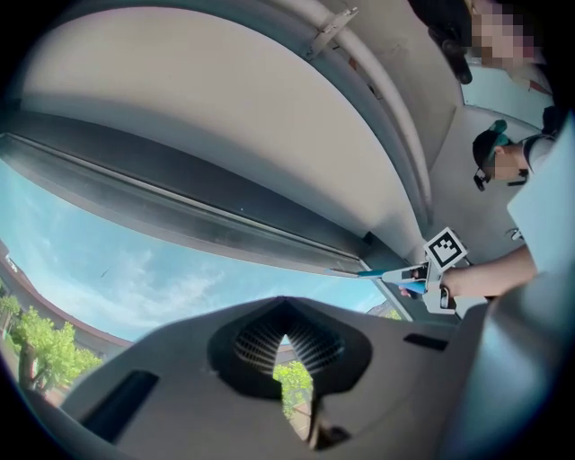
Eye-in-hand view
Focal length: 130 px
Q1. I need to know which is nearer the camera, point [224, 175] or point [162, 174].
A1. point [162, 174]

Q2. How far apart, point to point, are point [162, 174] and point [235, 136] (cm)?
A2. 16.2 cm

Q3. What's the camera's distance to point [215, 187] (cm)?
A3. 25.3 cm

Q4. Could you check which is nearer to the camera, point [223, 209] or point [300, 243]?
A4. point [223, 209]

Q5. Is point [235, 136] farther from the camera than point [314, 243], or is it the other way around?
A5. point [314, 243]

